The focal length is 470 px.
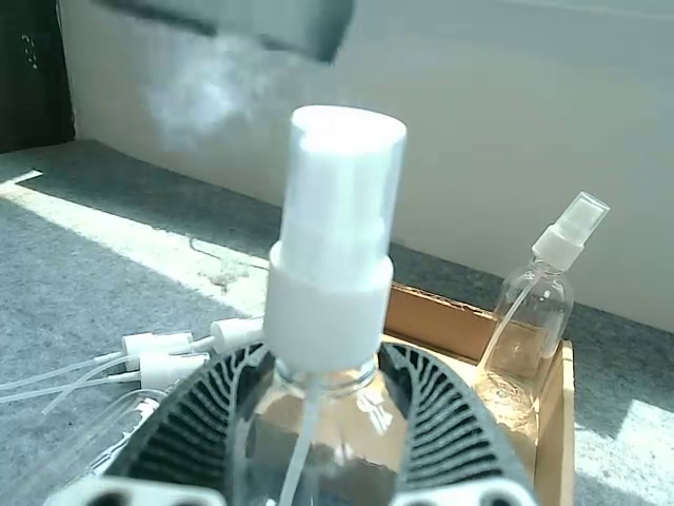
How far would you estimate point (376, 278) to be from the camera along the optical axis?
9.2cm

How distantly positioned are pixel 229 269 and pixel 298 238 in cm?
35.5

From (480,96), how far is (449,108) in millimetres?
30

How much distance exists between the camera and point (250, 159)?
1.865 ft

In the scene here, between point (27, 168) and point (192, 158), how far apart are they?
19.5 cm

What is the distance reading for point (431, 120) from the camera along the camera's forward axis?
1.474 ft

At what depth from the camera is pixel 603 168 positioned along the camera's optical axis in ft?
1.297

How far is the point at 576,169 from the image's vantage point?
406mm

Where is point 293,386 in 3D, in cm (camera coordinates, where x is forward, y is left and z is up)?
(10.1, 1.2, -2.8)

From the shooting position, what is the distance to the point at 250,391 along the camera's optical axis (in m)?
0.104

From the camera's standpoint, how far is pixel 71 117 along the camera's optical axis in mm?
690

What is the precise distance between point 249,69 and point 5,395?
39.1 cm

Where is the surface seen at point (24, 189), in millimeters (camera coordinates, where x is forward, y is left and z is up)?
(529, 361, 71)

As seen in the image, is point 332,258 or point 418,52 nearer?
point 332,258

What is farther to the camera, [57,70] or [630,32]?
[57,70]

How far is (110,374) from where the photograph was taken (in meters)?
0.296

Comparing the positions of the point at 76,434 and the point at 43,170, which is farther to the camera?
the point at 43,170
